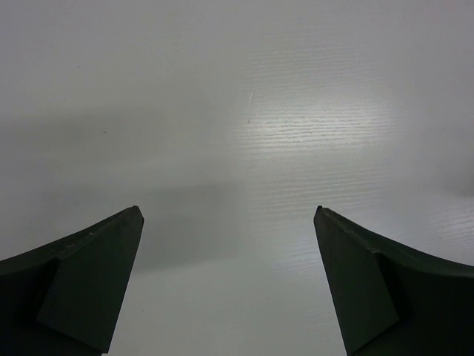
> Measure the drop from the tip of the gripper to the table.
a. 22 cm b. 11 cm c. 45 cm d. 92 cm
b. 11 cm
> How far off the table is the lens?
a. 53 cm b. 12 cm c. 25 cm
c. 25 cm
